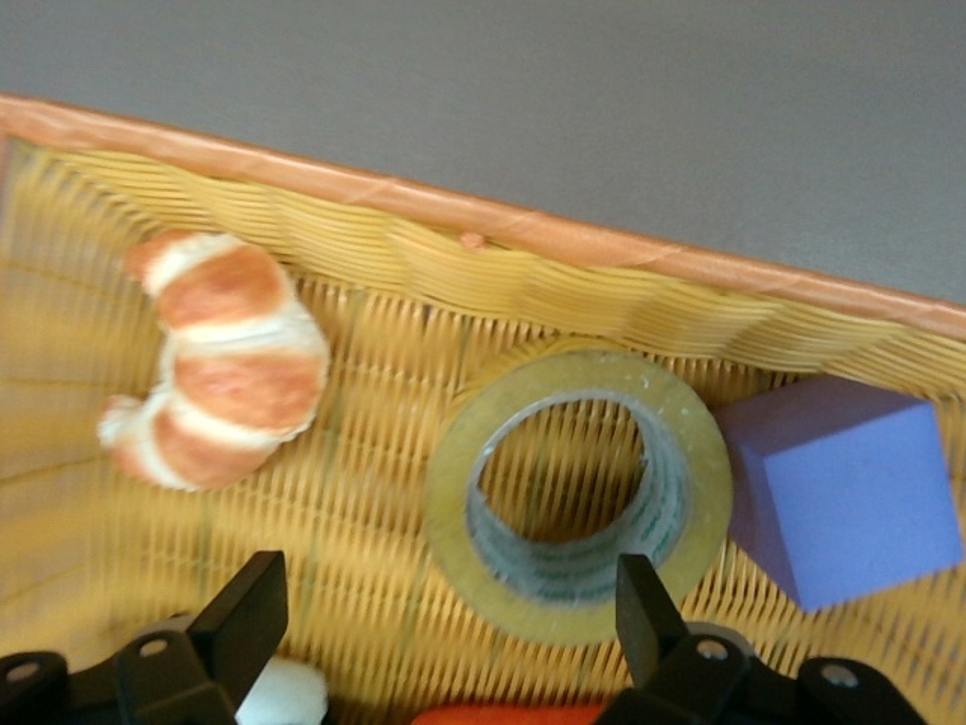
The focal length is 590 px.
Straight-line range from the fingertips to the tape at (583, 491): 11.3 centimeters.
